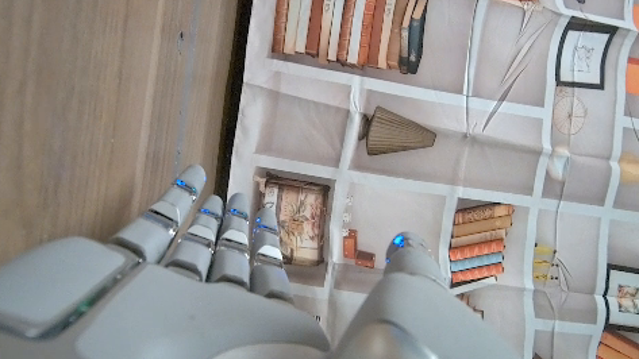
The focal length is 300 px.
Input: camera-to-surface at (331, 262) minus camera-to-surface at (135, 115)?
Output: approximately 12.6 in
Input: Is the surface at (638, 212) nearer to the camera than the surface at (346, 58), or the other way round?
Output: the surface at (346, 58)
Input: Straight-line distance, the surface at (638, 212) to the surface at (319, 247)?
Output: approximately 23.6 in
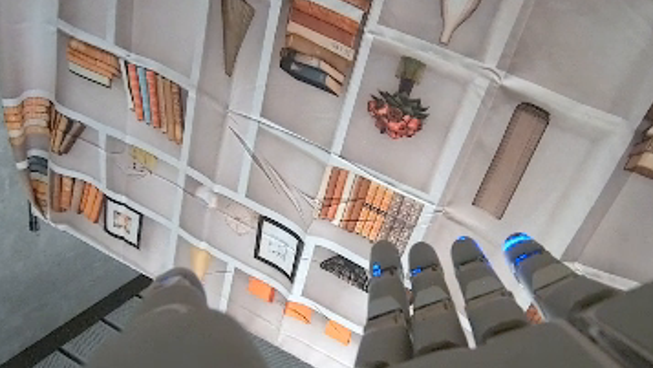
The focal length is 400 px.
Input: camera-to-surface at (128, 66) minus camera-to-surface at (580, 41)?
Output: approximately 11.6 in
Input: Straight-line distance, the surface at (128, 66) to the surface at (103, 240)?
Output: approximately 16.3 in
